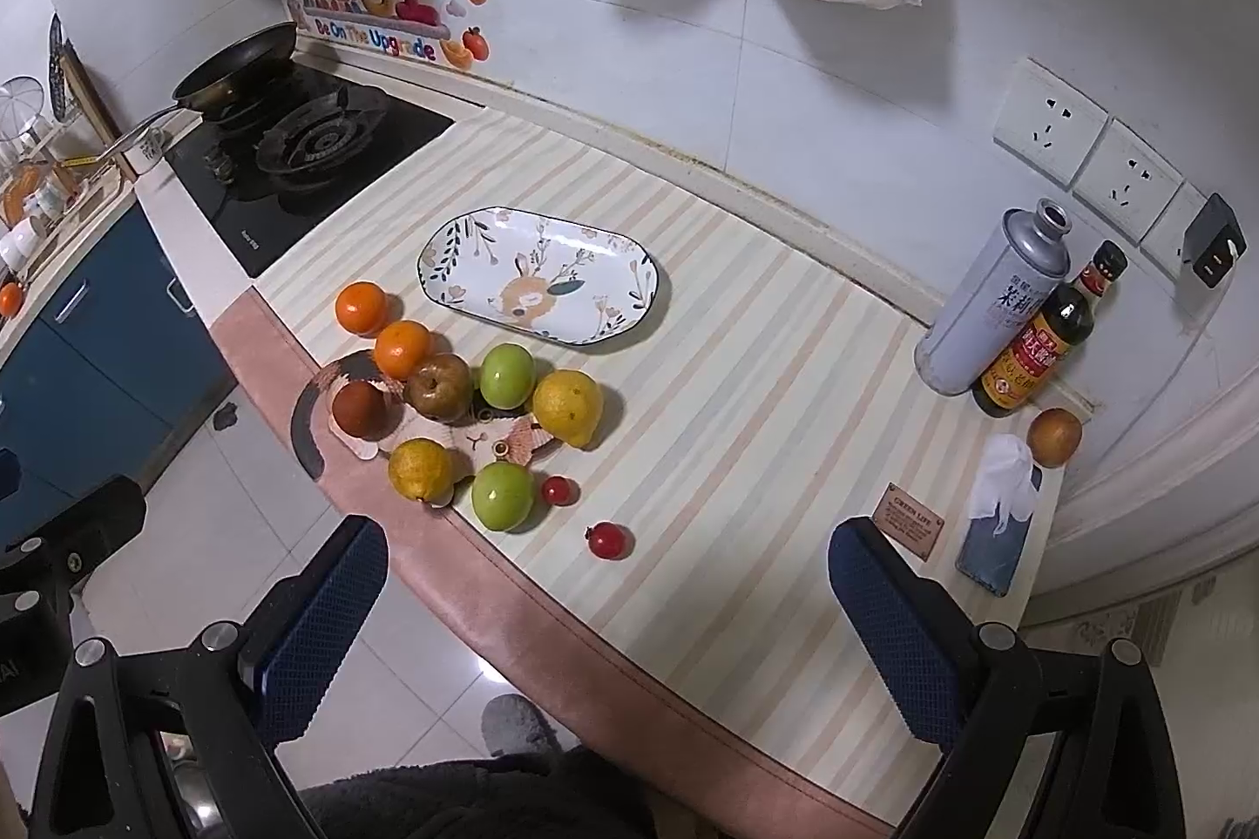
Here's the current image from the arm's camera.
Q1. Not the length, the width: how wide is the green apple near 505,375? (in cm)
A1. Around 5.2cm, I'd say.

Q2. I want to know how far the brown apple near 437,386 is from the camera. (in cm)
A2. It's roughly 48.0cm from the lens.

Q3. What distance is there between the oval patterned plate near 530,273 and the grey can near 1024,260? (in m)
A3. 0.511m

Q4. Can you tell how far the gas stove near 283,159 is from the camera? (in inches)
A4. Roughly 29.5in.

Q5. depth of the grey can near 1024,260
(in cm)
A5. Roughly 34.4cm from the viewpoint.

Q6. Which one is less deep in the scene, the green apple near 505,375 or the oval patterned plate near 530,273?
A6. The nearer one is the green apple.

